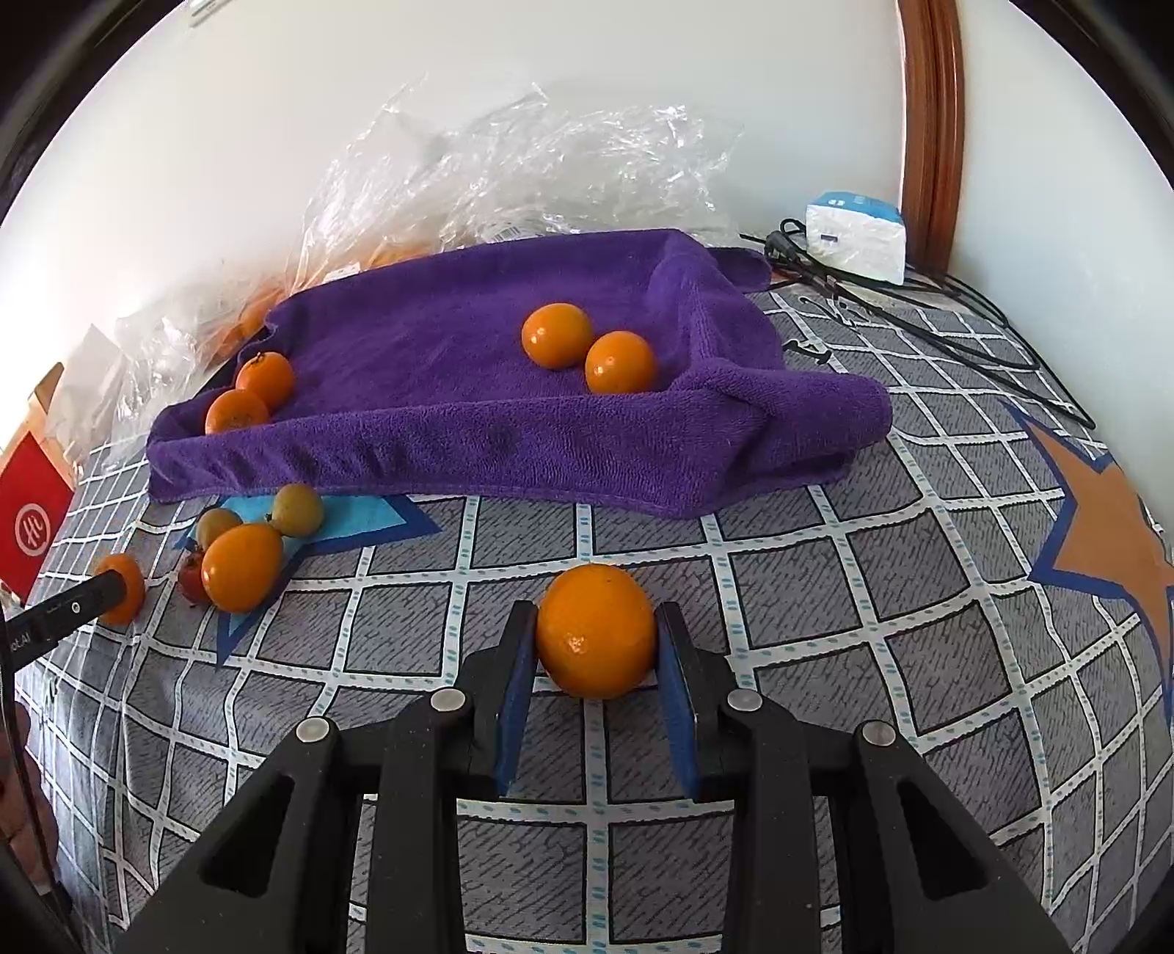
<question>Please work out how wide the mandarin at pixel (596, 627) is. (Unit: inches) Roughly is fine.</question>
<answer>1</answer>
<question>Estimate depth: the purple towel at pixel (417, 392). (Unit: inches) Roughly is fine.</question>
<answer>9</answer>
